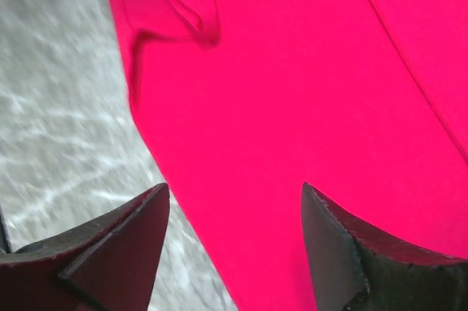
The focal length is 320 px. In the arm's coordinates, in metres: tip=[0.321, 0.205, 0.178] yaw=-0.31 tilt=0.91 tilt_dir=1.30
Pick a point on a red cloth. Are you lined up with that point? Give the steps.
Red cloth: at (347, 79)
Spot straight below the gripper: (251, 177)
Error right in the image ≈ 0.093 m
Error up in the image ≈ 0.095 m
Image right, in the arm's axes = (cos(yaw), sin(yaw)) = (cos(-0.31), sin(-0.31)) = (0.952, -0.305)
Image up, in the arm's axes = (-sin(yaw), cos(yaw)) = (0.305, 0.952)
Move = error right × image right + error up × image up = 0.093 × (0.952, -0.305) + 0.095 × (0.305, 0.952) = (0.118, 0.062) m
Target = tip + move = (0.321, 0.205) + (0.118, 0.062) = (0.439, 0.267) m
Length of the move = √(0.118² + 0.062²) = 0.133 m
Lined up (within 0.02 m)? 0.133 ≥ 0.02, so no
